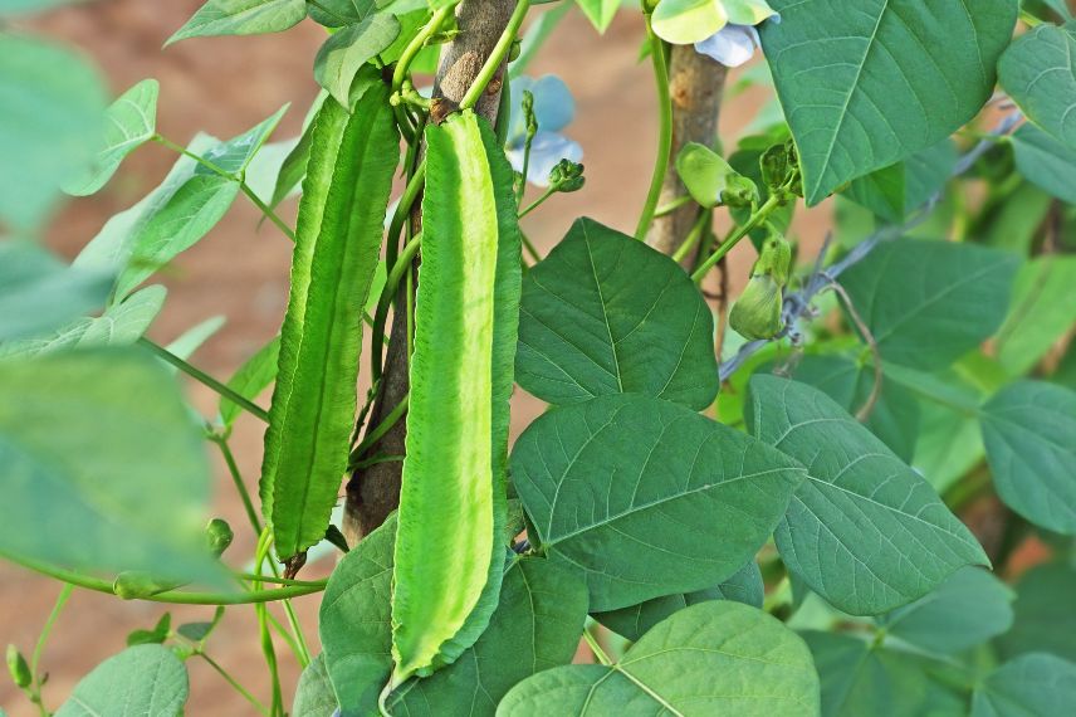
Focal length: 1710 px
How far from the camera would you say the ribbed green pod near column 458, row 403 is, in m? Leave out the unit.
0.442
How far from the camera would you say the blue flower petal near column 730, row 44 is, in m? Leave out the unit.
0.479
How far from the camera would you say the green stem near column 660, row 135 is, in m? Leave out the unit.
0.550
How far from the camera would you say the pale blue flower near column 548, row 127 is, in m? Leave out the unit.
0.604
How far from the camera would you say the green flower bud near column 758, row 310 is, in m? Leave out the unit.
0.513
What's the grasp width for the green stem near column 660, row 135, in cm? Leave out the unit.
0.4
